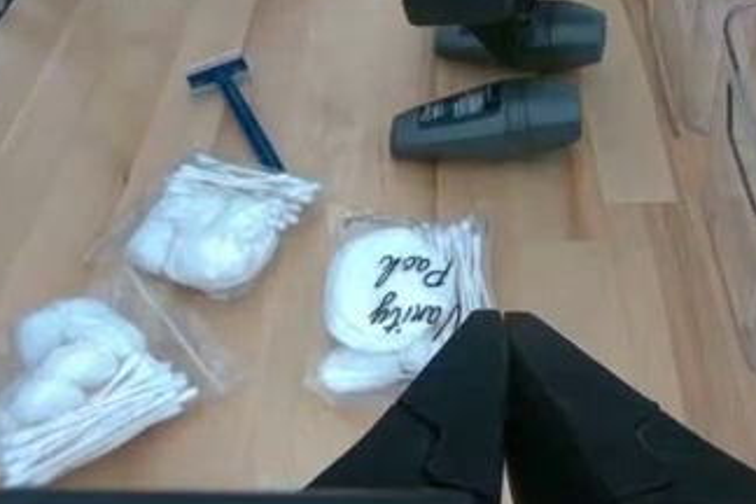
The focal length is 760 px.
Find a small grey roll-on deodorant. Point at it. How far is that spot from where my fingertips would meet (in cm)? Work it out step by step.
Where the fingertips would meet: pixel (515, 338), depth ≈ 10.9 cm
Small grey roll-on deodorant: pixel (512, 120), depth ≈ 41.8 cm
Forward = object depth - fingertip depth = 41.8 - 10.9 = 30.9 cm
Right of the fingertips ≈ 2.8 cm
Down from the fingertips ≈ -6.8 cm
Total distance = √(forward² + right² + down²) = √(30.9² + 2.8² + (-6.8)²) = 31.8 cm
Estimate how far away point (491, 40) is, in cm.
46.0
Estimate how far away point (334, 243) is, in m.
0.382
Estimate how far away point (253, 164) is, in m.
0.447
